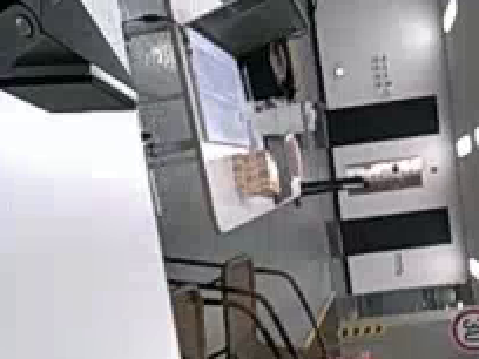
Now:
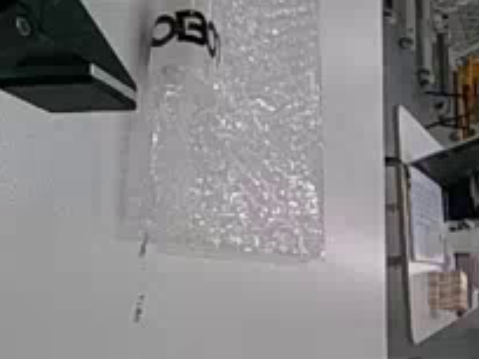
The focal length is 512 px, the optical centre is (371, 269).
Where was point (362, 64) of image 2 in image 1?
out of view
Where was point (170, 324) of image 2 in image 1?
out of view
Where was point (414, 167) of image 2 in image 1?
[192, 29]
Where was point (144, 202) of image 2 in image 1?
out of view
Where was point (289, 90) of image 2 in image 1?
out of view
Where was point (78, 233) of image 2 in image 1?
out of view
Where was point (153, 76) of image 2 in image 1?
out of view
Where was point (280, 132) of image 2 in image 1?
out of view
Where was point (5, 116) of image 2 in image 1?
out of view
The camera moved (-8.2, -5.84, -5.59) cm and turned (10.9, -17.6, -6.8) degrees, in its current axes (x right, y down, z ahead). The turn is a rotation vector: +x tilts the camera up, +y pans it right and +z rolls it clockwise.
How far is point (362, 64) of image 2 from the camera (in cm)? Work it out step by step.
Same point in image 1: out of view, so can't triangulate
Depth by eye ≈ 67.6 cm
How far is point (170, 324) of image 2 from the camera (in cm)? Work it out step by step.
Same point in image 1: out of view, so can't triangulate
Depth by eye ≈ 32.5 cm
